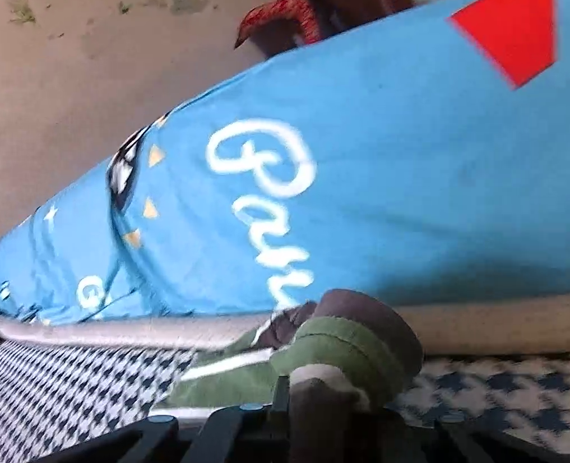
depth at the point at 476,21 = 0.181 m.
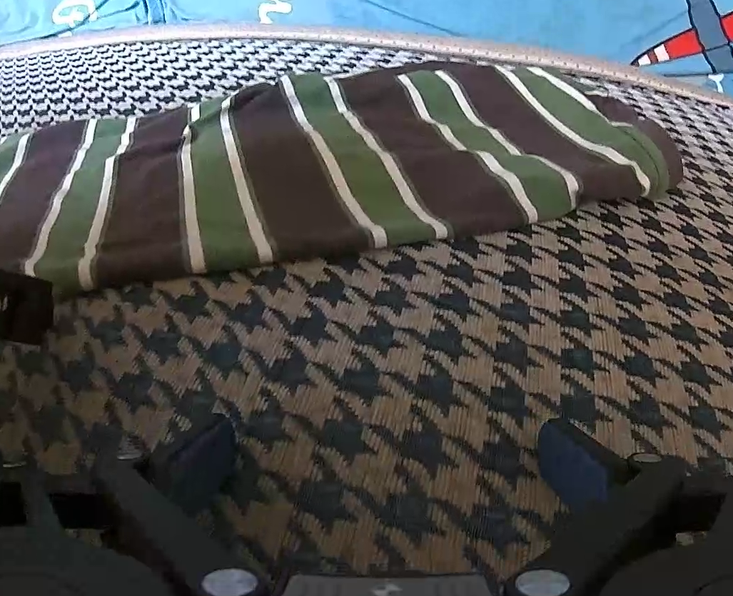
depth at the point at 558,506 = 0.140 m.
